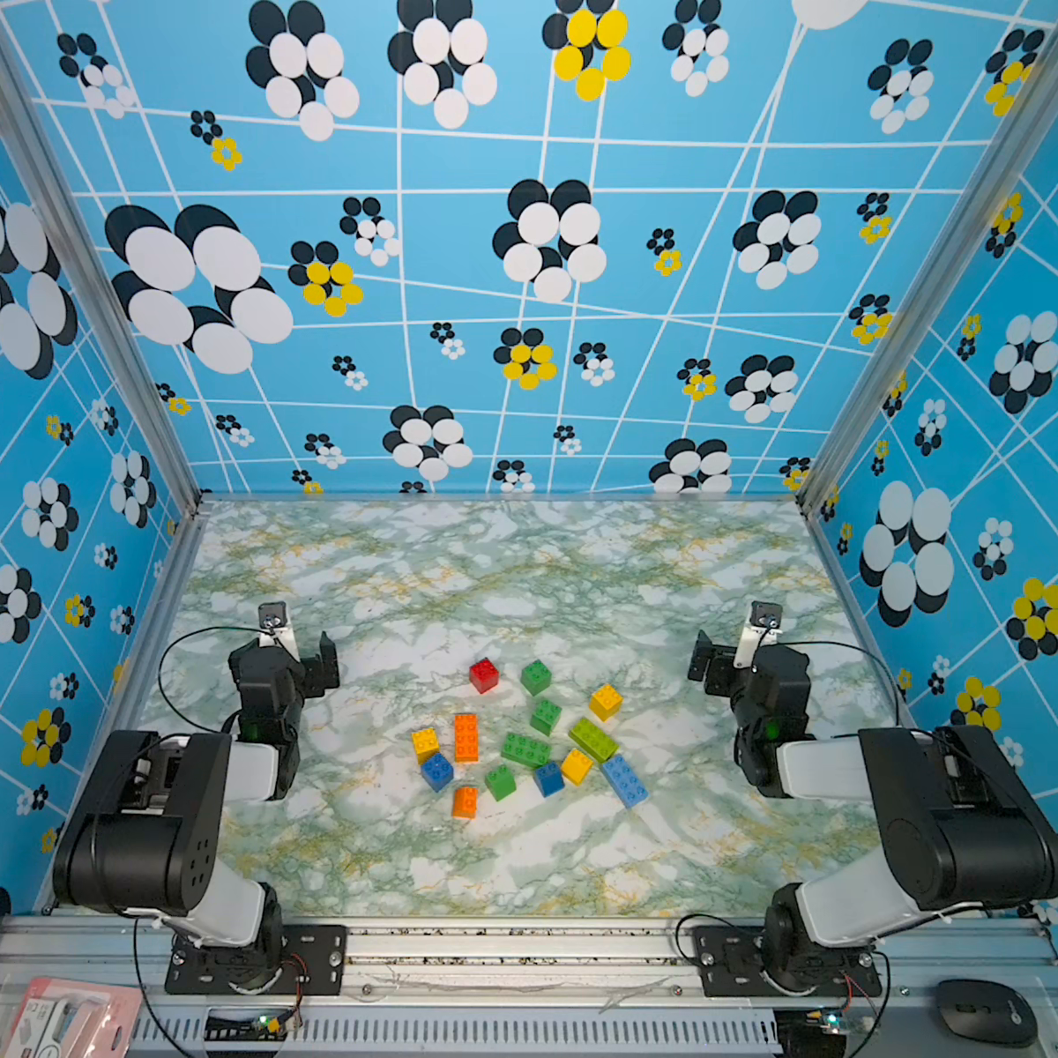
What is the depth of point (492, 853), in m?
0.833
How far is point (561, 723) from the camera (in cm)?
93.9
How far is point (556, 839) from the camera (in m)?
0.844
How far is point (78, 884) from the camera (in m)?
0.443
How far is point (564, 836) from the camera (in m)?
0.846
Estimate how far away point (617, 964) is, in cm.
76.2
